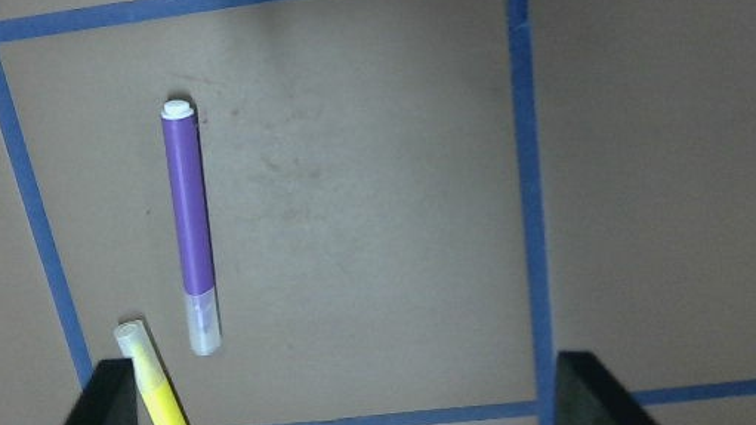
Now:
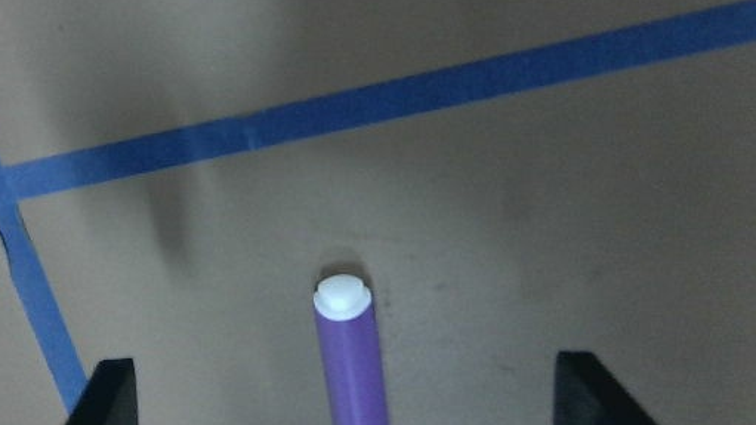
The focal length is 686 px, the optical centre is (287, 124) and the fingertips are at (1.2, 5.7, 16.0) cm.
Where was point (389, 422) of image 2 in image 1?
[207, 201]
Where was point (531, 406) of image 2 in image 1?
[286, 191]
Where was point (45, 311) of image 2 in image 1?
[7, 113]
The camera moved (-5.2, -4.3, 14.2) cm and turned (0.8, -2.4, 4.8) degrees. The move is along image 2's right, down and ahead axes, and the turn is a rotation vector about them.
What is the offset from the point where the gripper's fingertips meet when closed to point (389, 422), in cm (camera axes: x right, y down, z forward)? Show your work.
Match in image 1: (207, 201)
Lens distortion: small
Without the rotation = (207, 201) rotated by (-0.8, 2.4, -4.8) degrees = (243, 216)
Disparity in y = 216 - 422 = -206 px
Pixels from centre = 216 - 124 = 92 px
Depth = (focal length * move down - pixels from centre * move ahead) / disparity = (686 * (-4.3) - 92 * 14.2) / (-206) = (-2949.8 - 1306.4) / (-206) = -4256.2 / (-206) = 20.7 cm
Right of the camera = (x - centre x) * depth / focal length = (389 - 287) * 20.7 / 686 = 3.1 cm
Down from the camera = (y - centre y) * depth / focal length = (422 - 124) * 20.7 / 686 = 9.0 cm
From the fingertips = (right, down, depth) - fingertips = (3.1, 9.0, 20.7) - (1.2, 5.7, 16.0) = (1.9, 3.3, 4.7) cm
Between the fingers? no
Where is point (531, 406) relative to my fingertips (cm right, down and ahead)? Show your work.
Match in image 1: (286, 191)
Lens distortion: small
Without the rotation = (286, 191) rotated by (-0.8, 2.4, -4.8) degrees = (321, 199)
Disparity in x = 321 - 531 = -210 px
Pixels from centre = 321 - 287 = 34 px
Depth = (focal length * move right - pixels from centre * move ahead) / disparity = (686 * (-5.2) - 34 * 14.2) / (-210) = (-3567.2 - 482.8) / (-210) = -4050 / (-210) = 19.3 cm
Right of the camera = (x - centre x) * depth / focal length = (531 - 287) * 19.3 / 686 = 6.9 cm
Down from the camera = (y - centre y) * depth / focal length = (406 - 124) * 19.3 / 686 = 7.9 cm
From the fingertips = (right, down, depth) - fingertips = (6.9, 7.9, 19.3) - (1.2, 5.7, 16.0) = (5.7, 2.2, 3.3) cm
Between the fingers? no
